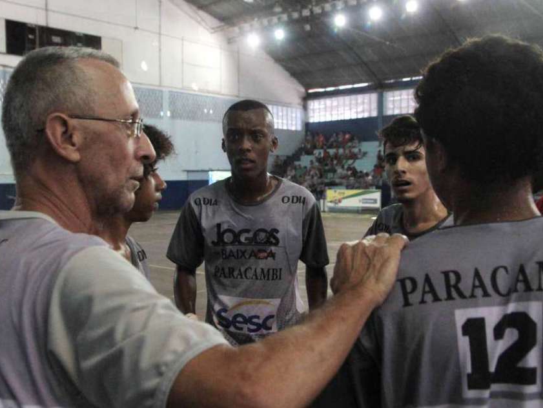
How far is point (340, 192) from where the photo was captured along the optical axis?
2086 cm

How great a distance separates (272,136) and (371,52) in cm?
2309

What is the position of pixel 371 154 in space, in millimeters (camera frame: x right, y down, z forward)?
(5327, -2614, 28091)

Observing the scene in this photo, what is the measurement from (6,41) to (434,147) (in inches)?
808

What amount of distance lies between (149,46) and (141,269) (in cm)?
2155

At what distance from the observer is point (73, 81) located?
133 cm

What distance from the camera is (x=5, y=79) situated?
18688mm

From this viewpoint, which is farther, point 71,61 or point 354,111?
point 354,111

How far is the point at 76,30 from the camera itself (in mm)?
20030

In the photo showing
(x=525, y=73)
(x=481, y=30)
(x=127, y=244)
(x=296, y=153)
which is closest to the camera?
(x=525, y=73)

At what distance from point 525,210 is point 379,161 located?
80.0 ft

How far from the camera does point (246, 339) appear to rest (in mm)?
3029

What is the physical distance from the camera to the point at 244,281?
121 inches

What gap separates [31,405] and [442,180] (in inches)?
43.2

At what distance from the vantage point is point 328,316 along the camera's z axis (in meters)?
1.12

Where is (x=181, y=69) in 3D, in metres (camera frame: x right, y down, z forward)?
(-4.18, -6.20, 24.15)

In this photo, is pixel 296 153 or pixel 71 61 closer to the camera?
pixel 71 61

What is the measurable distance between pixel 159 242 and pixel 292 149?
60.8ft

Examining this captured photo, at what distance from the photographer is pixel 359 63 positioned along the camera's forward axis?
26.3 metres

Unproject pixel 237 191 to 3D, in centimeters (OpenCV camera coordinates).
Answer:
(-22, -8, 329)

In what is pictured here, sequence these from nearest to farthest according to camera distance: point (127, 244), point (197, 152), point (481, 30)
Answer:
point (127, 244)
point (481, 30)
point (197, 152)

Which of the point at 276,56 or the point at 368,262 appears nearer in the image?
the point at 368,262

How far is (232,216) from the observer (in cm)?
319
